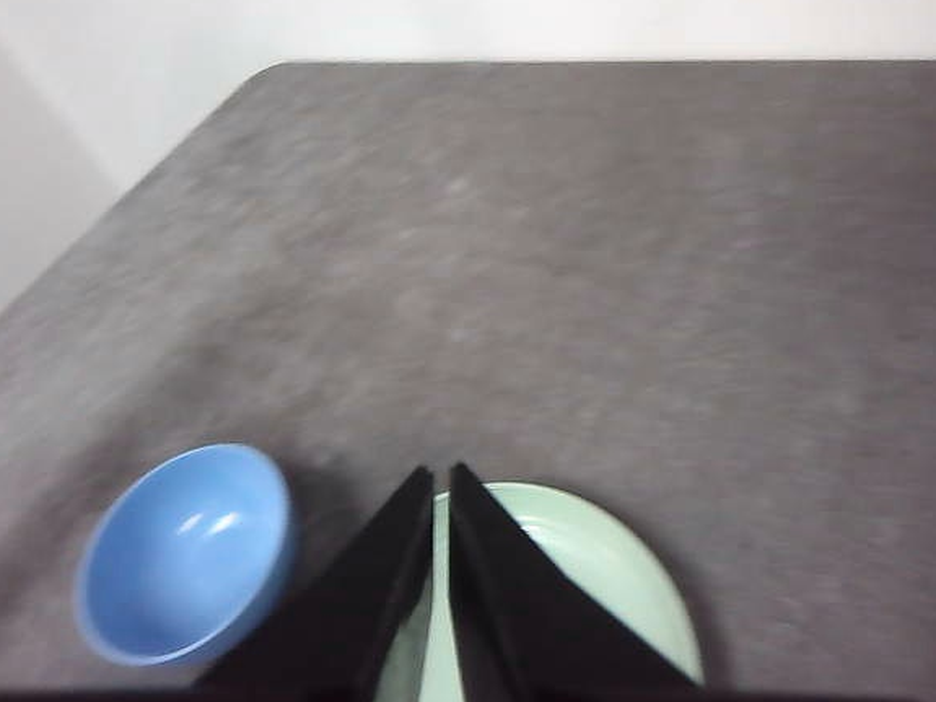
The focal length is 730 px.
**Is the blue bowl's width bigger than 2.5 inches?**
Yes

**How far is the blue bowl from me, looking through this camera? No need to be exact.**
Roughly 19 inches

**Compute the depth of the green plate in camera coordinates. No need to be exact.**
Roughly 16 inches

